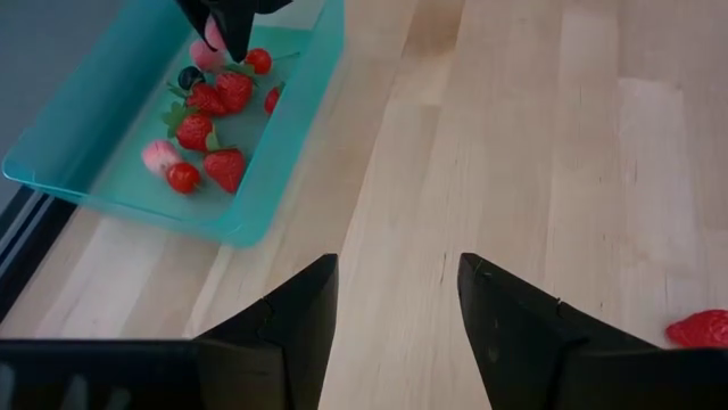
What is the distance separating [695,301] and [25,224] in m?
0.489

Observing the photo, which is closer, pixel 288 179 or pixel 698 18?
pixel 288 179

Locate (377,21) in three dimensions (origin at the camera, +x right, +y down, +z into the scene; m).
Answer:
(0.010, -0.196, 0.382)

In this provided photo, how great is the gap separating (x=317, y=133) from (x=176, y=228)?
136mm

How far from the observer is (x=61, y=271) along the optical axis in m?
0.284

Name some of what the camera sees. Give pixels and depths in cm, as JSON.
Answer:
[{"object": "tupperware", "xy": [256, 211], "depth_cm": 25.9}]

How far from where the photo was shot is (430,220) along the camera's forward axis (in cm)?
27.0

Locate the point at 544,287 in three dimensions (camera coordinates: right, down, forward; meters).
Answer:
(0.115, 0.051, 0.239)

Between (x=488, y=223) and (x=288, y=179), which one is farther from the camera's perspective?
(x=288, y=179)

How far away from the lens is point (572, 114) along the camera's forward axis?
30.2cm

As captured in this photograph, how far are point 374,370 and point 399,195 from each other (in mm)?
126

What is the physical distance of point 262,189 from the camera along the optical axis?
0.854 feet

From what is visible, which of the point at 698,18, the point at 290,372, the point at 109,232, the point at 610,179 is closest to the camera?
the point at 290,372

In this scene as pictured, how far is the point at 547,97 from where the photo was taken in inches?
12.33

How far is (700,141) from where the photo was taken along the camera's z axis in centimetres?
27.7

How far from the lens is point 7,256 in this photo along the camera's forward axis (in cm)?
28.6

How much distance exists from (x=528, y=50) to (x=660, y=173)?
15.6 centimetres

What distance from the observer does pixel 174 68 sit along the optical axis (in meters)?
0.380
